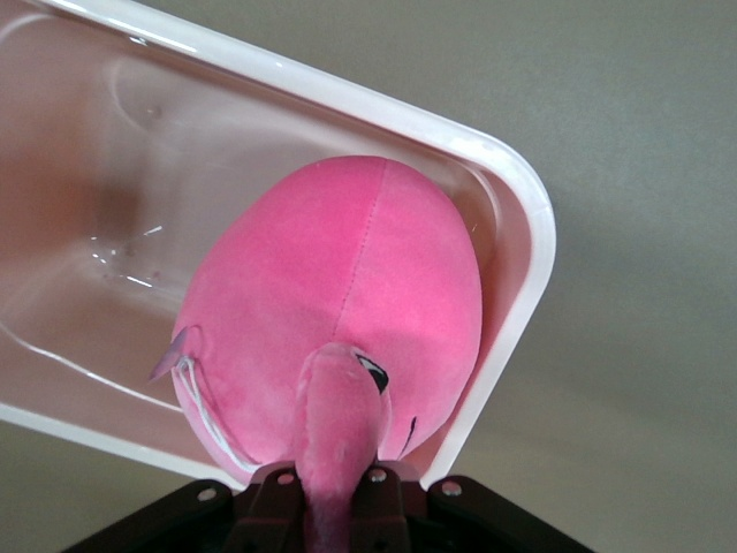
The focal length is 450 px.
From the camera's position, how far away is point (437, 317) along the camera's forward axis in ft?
0.598

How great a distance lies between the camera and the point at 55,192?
1.069 ft

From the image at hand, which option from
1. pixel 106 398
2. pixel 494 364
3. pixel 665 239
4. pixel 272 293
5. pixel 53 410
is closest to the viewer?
pixel 272 293

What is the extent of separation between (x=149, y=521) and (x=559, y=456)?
0.419 metres

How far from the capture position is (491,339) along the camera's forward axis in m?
0.232

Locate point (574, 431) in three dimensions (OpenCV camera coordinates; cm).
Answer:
(19.1, 14.4, 41.7)

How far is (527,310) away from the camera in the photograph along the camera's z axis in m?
0.221

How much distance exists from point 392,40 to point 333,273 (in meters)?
0.216

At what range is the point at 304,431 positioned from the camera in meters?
0.123

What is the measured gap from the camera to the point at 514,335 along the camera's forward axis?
0.225 metres

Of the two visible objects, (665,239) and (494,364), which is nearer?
(494,364)

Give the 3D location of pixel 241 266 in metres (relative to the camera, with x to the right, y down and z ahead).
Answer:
(-0.052, -0.005, 0.179)

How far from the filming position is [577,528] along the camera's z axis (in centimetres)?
45.7

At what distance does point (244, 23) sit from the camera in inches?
12.21

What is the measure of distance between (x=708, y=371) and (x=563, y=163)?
9.29 inches

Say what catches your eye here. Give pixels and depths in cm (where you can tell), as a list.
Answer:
- plush (335,449): 11.5 cm
- tub (507,196)

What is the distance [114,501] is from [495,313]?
1.488ft

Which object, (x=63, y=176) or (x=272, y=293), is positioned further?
(x=63, y=176)
